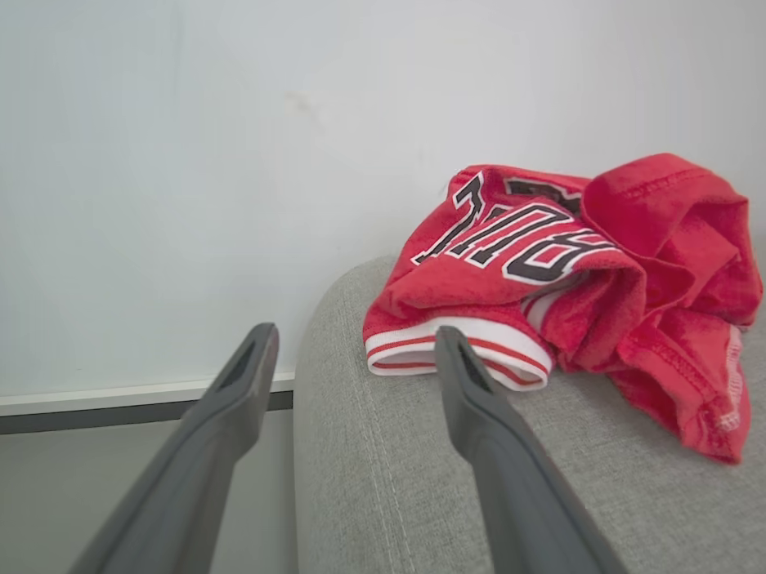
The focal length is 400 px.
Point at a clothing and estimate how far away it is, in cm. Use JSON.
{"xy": [589, 277], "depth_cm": 17.3}
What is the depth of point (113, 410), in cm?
55.1
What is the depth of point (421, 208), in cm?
46.8
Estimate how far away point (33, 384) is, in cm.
51.2
